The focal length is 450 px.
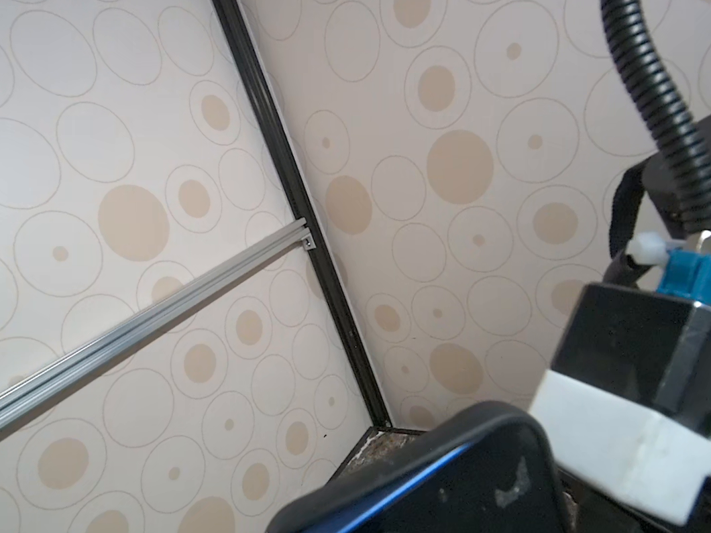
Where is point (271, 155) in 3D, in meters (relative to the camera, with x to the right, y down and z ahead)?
(-0.164, -0.197, 0.878)

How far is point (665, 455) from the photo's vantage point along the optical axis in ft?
0.337

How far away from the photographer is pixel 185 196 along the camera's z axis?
722 mm

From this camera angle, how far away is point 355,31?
0.733m

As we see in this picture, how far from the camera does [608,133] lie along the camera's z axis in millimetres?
600

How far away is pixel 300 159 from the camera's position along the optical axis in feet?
2.885

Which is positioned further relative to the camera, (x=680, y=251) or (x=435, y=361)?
(x=435, y=361)

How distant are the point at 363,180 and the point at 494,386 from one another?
0.420 meters

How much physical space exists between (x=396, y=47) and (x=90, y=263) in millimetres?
528

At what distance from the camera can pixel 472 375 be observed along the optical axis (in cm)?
84.0

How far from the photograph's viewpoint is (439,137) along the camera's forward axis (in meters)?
0.716

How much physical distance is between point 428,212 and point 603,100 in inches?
10.90

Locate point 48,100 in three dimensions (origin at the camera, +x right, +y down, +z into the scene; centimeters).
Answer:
(-40.5, -20.3, 58.2)

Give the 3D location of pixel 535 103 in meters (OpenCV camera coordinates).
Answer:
(0.234, -0.198, 0.632)

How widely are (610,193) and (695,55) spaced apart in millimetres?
156

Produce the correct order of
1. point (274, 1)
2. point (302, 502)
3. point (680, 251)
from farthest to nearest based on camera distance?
point (274, 1), point (680, 251), point (302, 502)

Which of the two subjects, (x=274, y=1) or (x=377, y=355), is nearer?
(x=274, y=1)

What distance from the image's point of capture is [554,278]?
69.8cm

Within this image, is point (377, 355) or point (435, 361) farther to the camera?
point (377, 355)

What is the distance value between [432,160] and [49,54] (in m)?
0.556

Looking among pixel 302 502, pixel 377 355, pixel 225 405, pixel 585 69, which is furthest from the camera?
pixel 377 355

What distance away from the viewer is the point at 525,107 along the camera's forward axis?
0.640 meters

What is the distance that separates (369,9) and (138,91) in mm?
367
